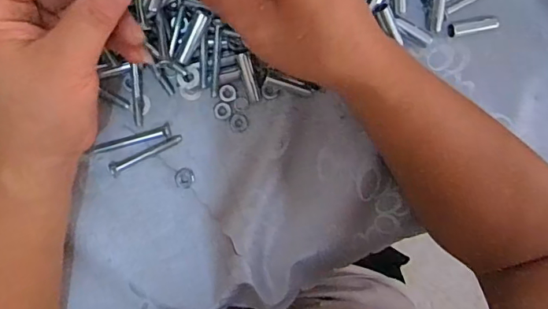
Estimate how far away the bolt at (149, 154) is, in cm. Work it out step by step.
Endpoints: (110, 172), (181, 135)
Real size ≈ 5.9 cm
Size in pixels = sqrt((181 - 110)^2 + (172 - 135)^2) = 80 px
Focal length ≈ 490 px
Depth = focal length * real size / size in pixels = 490 * 5.9 / 80 = 36.1 cm
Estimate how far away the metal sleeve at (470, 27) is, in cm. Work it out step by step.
Endpoints: (447, 31), (498, 20)
Real size ≈ 4.2 cm
Size in pixels = sqrt((498 - 447)^2 + (31 - 20)^2) = 52 px
Depth = focal length * real size / size in pixels = 490 * 4.2 / 52 = 39.6 cm
